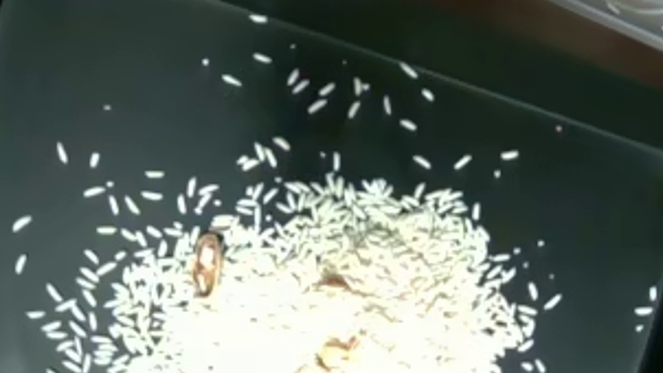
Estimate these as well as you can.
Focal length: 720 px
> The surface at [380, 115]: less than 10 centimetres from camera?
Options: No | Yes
No
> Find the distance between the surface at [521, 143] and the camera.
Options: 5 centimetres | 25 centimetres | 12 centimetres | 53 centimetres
25 centimetres
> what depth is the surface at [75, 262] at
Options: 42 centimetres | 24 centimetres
24 centimetres
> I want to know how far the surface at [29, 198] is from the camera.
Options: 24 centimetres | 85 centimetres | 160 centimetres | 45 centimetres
24 centimetres
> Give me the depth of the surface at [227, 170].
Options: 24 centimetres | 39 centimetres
24 centimetres
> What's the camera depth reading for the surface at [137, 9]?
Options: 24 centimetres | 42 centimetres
24 centimetres
